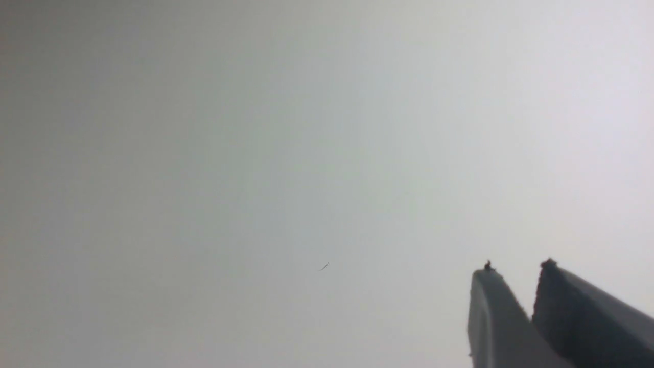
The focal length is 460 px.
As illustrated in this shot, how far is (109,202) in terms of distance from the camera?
89.4cm

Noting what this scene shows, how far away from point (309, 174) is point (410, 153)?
0.673ft

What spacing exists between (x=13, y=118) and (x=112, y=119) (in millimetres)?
192

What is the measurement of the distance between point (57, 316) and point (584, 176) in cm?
105.1

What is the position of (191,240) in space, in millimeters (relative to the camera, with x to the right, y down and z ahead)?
(-280, 94, 895)

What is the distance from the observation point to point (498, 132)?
0.93 metres

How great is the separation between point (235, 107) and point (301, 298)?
39.7 centimetres

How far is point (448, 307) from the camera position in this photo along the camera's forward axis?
89.9 cm

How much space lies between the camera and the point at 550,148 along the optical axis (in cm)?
92.7

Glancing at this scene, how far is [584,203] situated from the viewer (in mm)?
920

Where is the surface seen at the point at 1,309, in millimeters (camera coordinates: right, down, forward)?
(-631, 221, 871)

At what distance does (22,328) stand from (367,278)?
0.66 metres

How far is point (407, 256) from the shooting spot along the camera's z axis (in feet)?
2.97

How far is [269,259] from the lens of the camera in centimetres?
89.7

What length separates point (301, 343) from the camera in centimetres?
88.9

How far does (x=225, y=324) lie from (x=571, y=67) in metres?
0.85

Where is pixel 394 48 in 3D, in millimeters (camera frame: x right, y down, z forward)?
(116, -289, 933)

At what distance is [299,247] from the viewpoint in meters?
0.90
